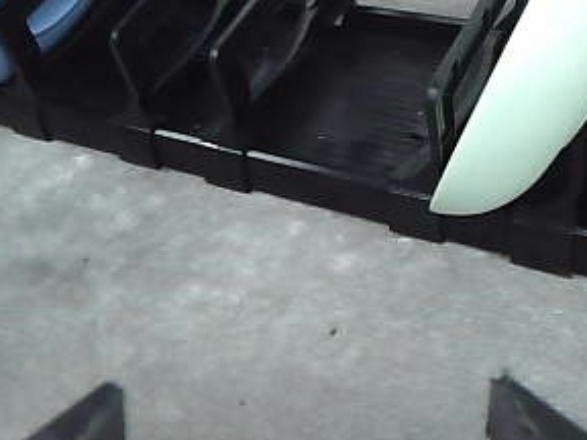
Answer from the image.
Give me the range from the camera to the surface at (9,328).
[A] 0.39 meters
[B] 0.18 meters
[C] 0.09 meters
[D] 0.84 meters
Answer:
[A]
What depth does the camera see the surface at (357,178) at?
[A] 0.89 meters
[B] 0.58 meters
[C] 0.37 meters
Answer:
[C]
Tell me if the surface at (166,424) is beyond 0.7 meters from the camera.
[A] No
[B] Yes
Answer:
[A]
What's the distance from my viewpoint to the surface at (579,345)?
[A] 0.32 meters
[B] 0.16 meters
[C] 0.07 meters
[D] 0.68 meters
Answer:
[A]
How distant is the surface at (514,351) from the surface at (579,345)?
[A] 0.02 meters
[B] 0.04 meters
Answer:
[A]
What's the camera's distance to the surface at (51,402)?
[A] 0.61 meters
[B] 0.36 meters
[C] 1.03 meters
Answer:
[B]
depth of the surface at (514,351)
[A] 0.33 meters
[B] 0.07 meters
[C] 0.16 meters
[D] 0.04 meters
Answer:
[A]
